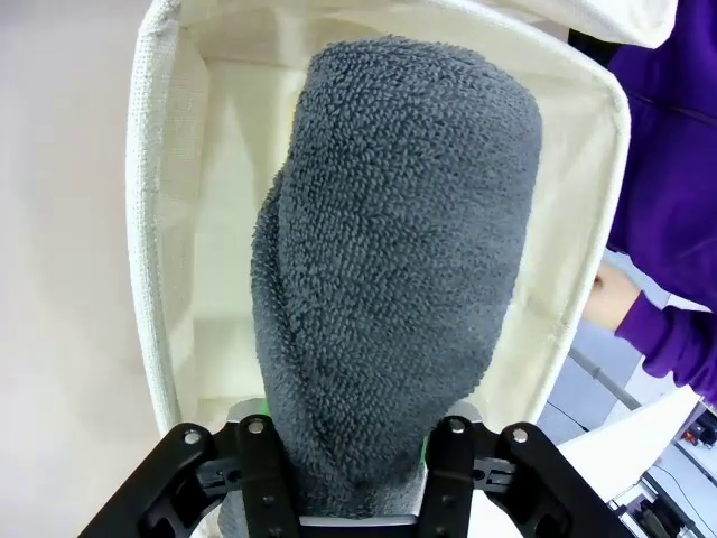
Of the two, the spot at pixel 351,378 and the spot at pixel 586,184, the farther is the spot at pixel 586,184.
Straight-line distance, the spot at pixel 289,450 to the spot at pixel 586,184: 7.9 inches.
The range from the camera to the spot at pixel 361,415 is 4.0 inches.
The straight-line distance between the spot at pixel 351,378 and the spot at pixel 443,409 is 1.1 inches.
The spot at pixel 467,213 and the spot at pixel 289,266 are 1.8 inches apart.
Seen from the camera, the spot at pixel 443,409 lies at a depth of 4.2 inches.
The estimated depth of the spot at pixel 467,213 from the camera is 3.7 inches.
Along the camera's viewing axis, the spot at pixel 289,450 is 3.9 inches out.
